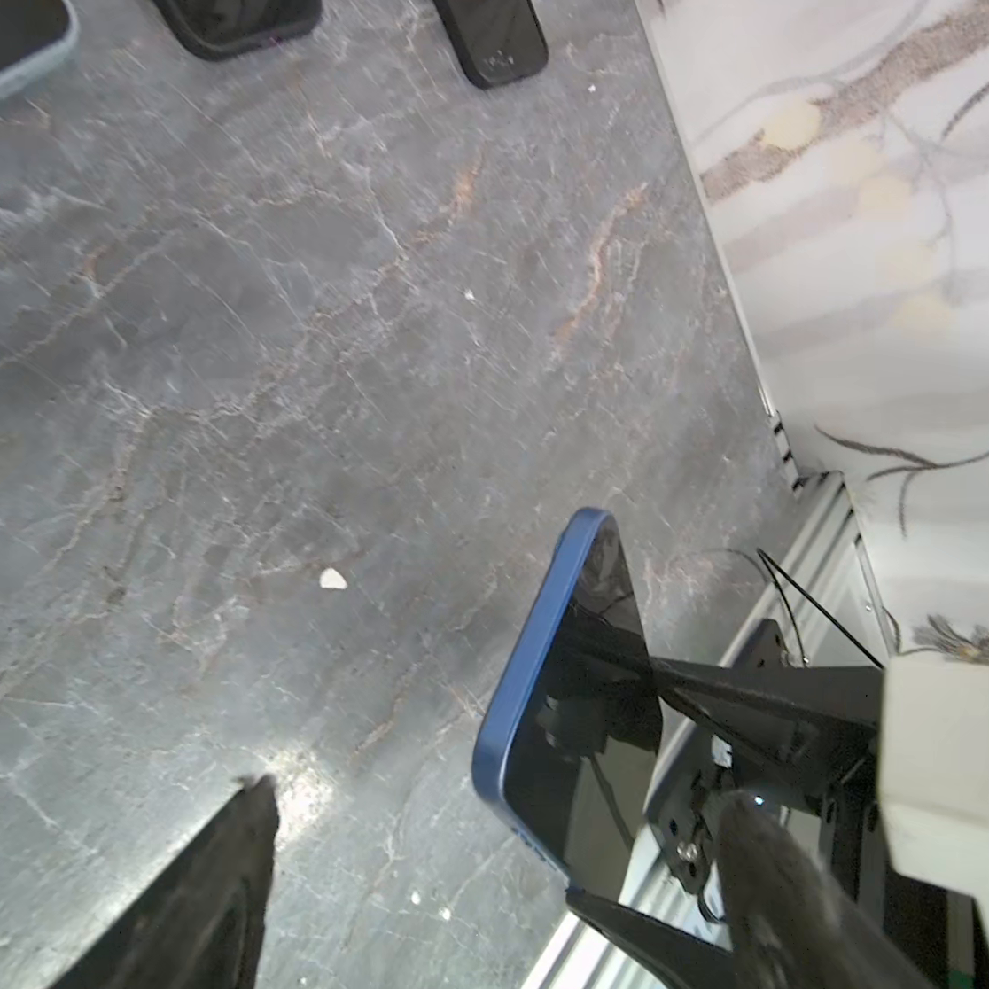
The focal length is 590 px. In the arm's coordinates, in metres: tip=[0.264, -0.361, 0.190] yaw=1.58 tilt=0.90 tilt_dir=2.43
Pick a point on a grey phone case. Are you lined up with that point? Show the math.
Grey phone case: pixel (19, 73)
Where the gripper would land, going straight down: (195, 680)
Gap right in the picture ≈ -0.073 m
Gap up in the picture ≈ 0.197 m
Picture right, in the arm's axes = (cos(yaw), sin(yaw)) = (cos(1.58), sin(1.58)) = (-0.009, 1.000)
Picture up, in the arm's axes = (-sin(yaw), cos(yaw)) = (-1.000, -0.009)
Move = gap right × picture right + gap up × picture up = -0.073 × (-0.009, 1.000) + 0.197 × (-1.000, -0.009) = (-0.196, -0.075) m
Target = tip + move = (0.264, -0.361) + (-0.196, -0.075) = (0.068, -0.436) m
Distance to move = √((-0.196)² + (-0.075)²) = 0.210 m
Lined up (within 0.02 m)? 0.210 ≥ 0.02, so no
